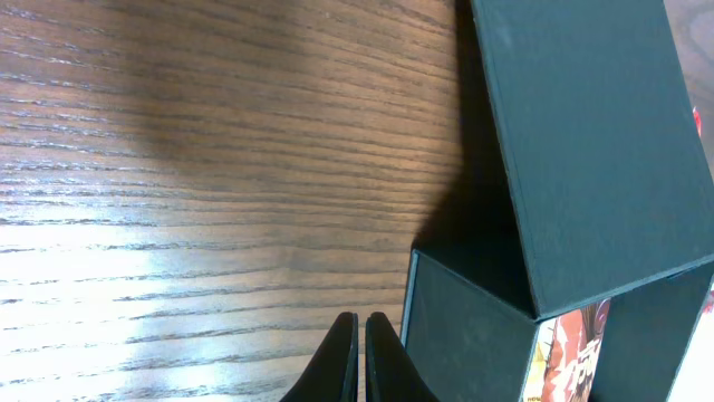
The range from the camera to point <153, 19> is 123 mm.
The estimated depth of point <312, 181> from the camera is 168 mm.
The front-to-back separation from point <523, 95> back to point <661, 220> is 26 mm.
From the viewpoint of this photo, point <263, 96> is 147 mm away.
Relative to the camera, point <49, 88> sits at a depth of 115 mm.
